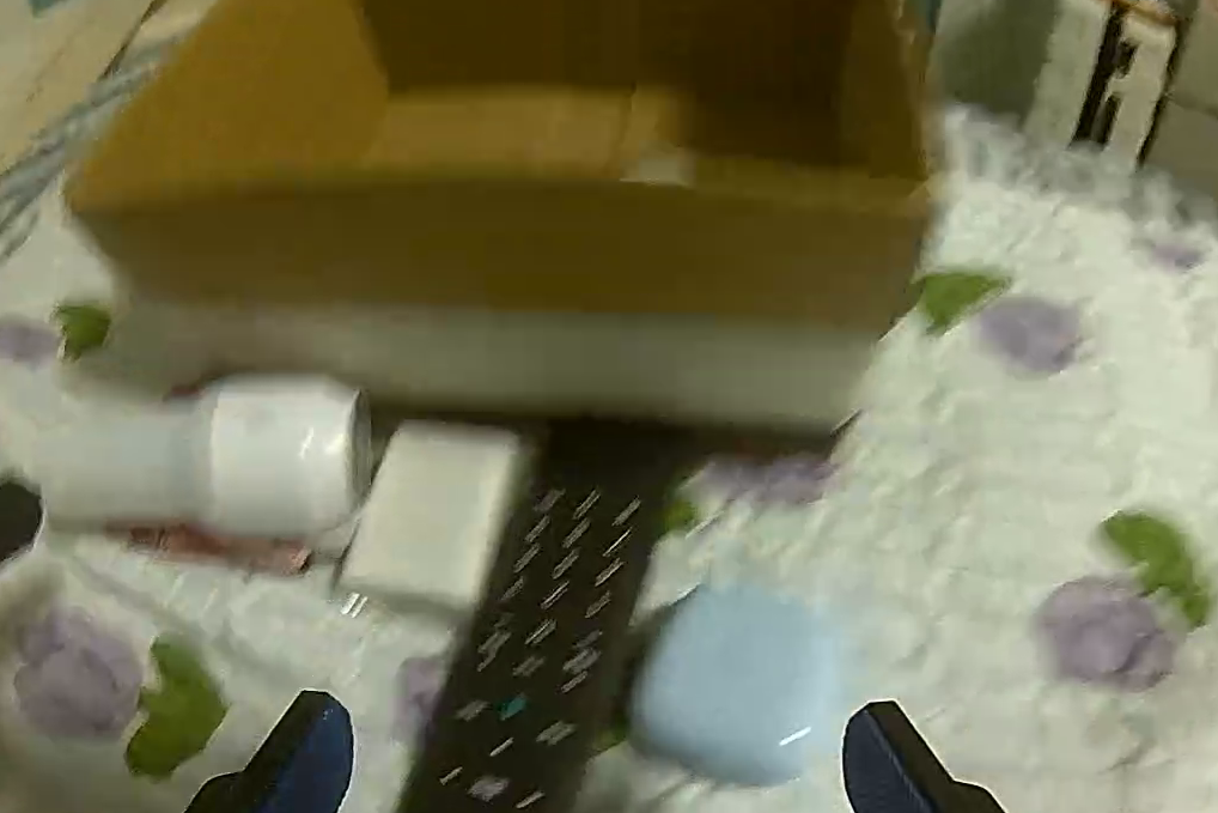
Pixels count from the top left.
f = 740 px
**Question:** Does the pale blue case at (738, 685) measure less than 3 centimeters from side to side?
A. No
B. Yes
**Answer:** A

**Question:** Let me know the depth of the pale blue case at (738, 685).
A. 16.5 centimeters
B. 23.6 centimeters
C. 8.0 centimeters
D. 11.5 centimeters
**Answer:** A

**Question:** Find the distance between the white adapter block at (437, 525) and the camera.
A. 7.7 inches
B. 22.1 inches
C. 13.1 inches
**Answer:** A

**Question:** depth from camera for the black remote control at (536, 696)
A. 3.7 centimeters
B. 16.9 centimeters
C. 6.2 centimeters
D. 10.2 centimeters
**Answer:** B

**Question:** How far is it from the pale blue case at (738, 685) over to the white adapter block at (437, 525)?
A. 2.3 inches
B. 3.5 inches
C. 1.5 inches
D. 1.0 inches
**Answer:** B

